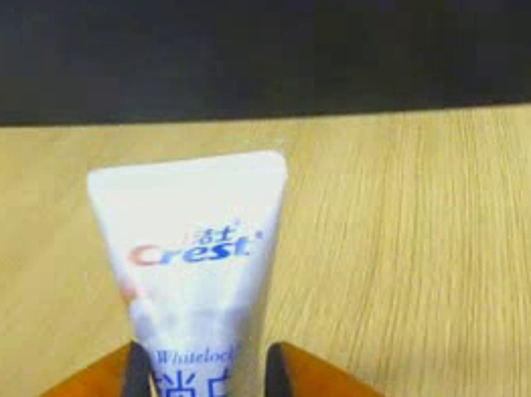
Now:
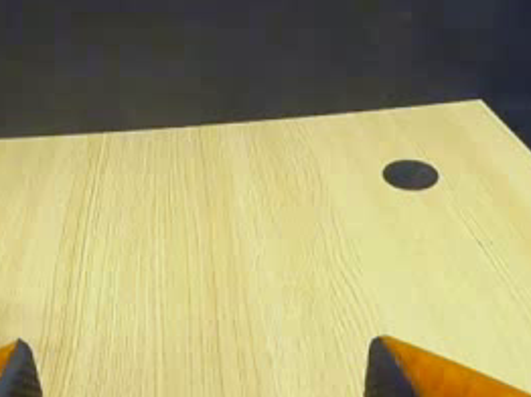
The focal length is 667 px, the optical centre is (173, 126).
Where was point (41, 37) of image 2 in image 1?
out of view
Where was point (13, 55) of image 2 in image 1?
out of view
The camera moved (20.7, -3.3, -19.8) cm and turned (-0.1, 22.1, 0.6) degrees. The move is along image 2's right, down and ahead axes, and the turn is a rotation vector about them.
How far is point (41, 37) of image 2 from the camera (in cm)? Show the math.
Match in image 1: out of view, so can't triangulate
Depth by eye ≈ 63.9 cm
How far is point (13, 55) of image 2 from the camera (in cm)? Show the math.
Match in image 1: out of view, so can't triangulate
Depth by eye ≈ 65.2 cm
